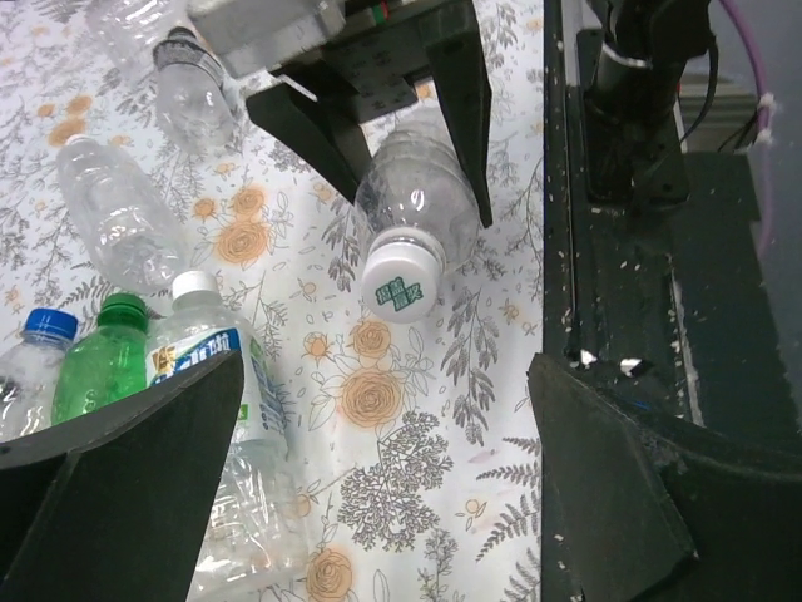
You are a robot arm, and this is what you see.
**Question:** Which would be the incorrect pick if the instruction was 'take the one on the left in this view', the green bottle at (104, 366) or the white cap at (402, 275)?
(1) the green bottle
(2) the white cap
**Answer:** 2

**Question:** If this photo were flipped top-to-bottom, would the labelled bottle at (416, 206) appear to the right or left of the green bottle at (104, 366)?
(1) left
(2) right
**Answer:** 2

**Question:** Ranking the objects by how close they appear to the image's bottom edge, closest first, does the green bottle at (104, 366) rank above the white cap at (402, 275)?
(1) no
(2) yes
**Answer:** 2

**Question:** If a loop walks image rows from top to bottom, which of the green bottle at (104, 366) or the white cap at (402, 275) does it hit first?
(1) the green bottle
(2) the white cap
**Answer:** 2

**Question:** If depth is the z coordinate along the optical axis, pointing away from the lens, is the depth of the green bottle at (104, 366) higher than that of the white cap at (402, 275)?
(1) no
(2) yes
**Answer:** 2

